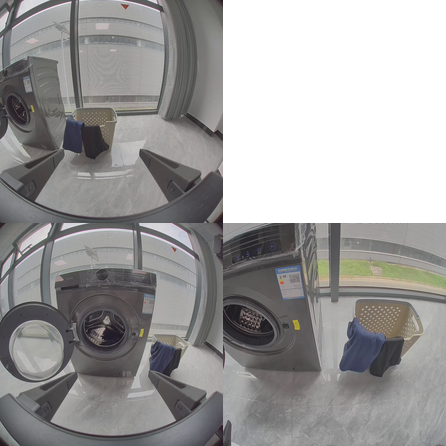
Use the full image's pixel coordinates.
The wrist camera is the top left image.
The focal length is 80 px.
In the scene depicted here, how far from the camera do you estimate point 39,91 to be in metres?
0.407

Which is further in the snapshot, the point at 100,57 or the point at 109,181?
the point at 100,57

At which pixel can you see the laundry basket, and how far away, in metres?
(97, 118), 0.800 metres

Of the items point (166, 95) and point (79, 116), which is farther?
point (166, 95)

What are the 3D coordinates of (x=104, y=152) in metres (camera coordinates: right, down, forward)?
(-0.059, 0.388, 0.697)

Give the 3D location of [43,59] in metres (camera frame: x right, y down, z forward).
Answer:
(-0.497, -0.399, 0.394)

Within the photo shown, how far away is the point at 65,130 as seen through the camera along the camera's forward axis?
524 millimetres

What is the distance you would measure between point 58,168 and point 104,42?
5.065 ft

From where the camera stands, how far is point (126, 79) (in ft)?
3.910

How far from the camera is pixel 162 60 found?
1.121 m

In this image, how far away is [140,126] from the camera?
1097 mm

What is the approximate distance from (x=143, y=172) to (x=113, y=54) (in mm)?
1388

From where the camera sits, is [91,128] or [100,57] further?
[100,57]

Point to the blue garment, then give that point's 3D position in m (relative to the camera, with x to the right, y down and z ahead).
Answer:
(72, 135), at (-0.279, 0.173, 0.522)

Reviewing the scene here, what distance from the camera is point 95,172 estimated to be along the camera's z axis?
52.3 cm

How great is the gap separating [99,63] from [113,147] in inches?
42.73

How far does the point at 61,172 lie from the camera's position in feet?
1.506

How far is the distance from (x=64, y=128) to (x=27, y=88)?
0.588 metres

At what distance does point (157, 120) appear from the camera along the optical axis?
124.6cm
